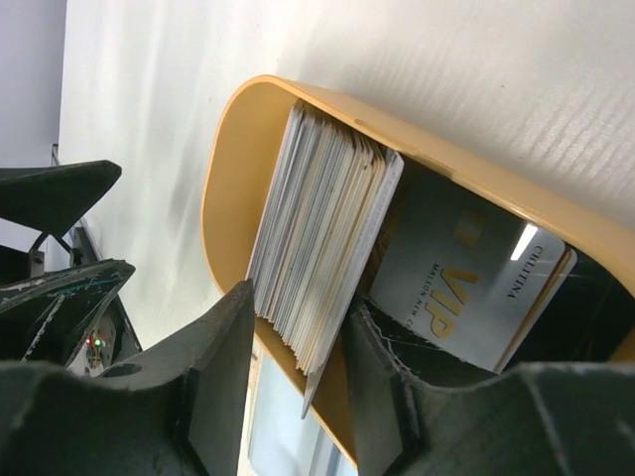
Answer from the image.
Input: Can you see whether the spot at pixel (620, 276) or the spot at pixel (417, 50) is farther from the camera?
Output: Farther: the spot at pixel (417, 50)
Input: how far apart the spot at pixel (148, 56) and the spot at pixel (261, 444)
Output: I'd say 32.2 centimetres.
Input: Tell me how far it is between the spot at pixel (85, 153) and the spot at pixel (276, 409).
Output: ~45.0 centimetres
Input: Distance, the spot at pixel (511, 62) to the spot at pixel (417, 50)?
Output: It comes to 3.8 centimetres.
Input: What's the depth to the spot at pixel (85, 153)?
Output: Approximately 53.7 centimetres.
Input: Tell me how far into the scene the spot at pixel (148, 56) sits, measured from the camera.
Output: That's 36.3 centimetres.
